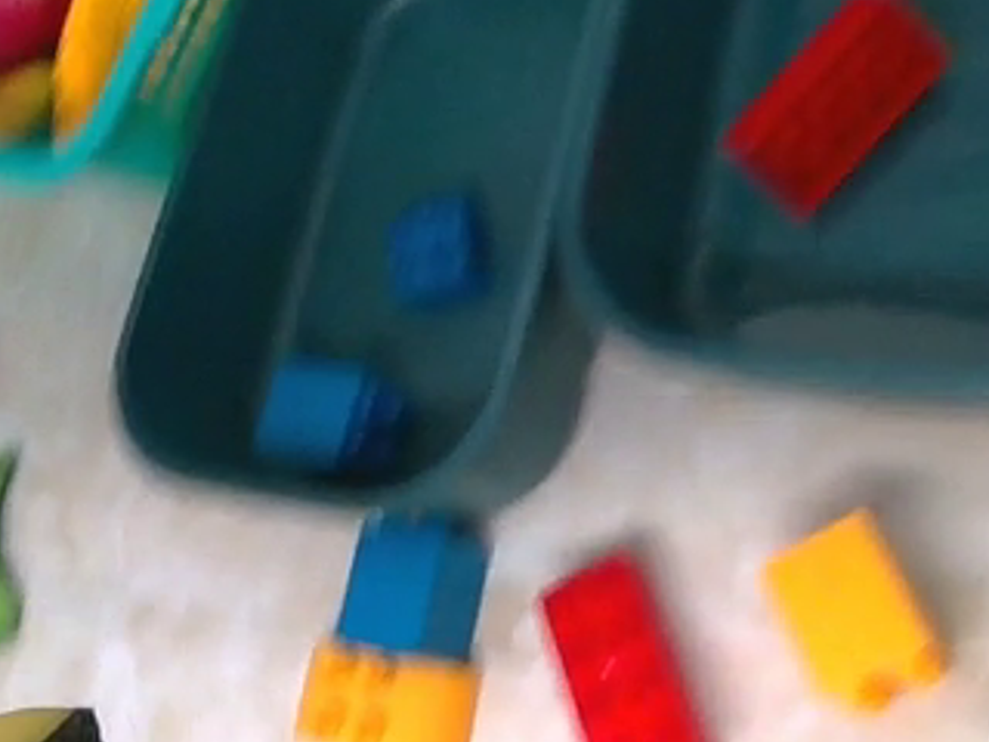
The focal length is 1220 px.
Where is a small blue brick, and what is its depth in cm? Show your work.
Position in the image: (415, 567)
Edges: (349, 573), (480, 598)
Apparent size = √((480 - 349)² + (598 - 573)²) = 133 px
Actual size ≈ 4.2 cm
Depth = focal length · actual size / apparent size = 1220 · 4.2 / 133 = 38.5 cm
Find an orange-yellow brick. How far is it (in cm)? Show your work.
Position in the image: (842, 598)
Edges: (809, 536), (894, 694)
Apparent size = √((894 - 809)² + (694 - 536)²) = 179 px
Actual size ≈ 4.5 cm
Depth = focal length · actual size / apparent size = 1220 · 4.5 / 179 = 30.7 cm
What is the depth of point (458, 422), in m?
0.423
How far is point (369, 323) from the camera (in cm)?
45.8
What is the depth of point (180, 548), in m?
0.467
